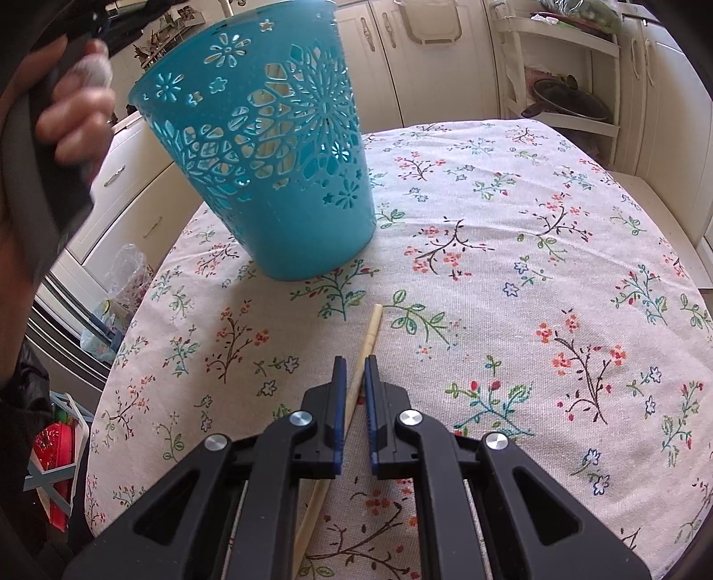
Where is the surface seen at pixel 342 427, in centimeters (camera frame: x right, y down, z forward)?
(-0.5, 4.1, 8.0)

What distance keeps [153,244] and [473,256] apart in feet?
4.399

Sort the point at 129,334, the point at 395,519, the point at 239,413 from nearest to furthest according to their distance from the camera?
the point at 395,519 → the point at 239,413 → the point at 129,334

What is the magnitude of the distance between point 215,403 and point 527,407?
15.3 centimetres

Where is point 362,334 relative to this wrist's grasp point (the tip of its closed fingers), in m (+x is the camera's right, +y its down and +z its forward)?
(0.002, -0.019, 0.006)

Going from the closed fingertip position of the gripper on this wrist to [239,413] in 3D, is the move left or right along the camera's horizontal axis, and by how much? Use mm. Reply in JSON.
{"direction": "left", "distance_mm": 61}

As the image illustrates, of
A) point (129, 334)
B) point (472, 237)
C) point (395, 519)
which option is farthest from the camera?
point (129, 334)

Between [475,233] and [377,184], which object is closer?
[475,233]

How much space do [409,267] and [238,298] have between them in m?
0.116

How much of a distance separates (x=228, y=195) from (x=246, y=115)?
0.138 ft

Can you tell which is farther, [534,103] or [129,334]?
[534,103]

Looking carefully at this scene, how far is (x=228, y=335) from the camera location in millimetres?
158

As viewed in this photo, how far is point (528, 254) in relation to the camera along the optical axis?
0.443 ft

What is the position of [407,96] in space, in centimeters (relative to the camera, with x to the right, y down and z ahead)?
(19.2, -76.4, 81.8)

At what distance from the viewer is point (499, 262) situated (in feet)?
0.450

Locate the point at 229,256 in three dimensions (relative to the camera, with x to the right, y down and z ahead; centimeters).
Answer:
(-10.8, -3.6, 21.3)

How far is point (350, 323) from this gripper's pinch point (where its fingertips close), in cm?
2.7

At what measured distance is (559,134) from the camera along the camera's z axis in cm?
20.8

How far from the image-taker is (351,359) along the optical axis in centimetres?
12.8

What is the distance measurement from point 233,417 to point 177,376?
6.2 centimetres

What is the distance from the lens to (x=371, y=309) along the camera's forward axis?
5.61 inches

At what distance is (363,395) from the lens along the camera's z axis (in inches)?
4.52

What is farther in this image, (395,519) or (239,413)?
(239,413)

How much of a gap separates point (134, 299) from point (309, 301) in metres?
0.940

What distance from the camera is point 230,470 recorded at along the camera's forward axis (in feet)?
0.197

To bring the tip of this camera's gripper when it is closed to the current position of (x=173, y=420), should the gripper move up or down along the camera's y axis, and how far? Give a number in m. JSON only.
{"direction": "down", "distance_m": 0.037}

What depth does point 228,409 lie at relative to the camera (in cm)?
12.5
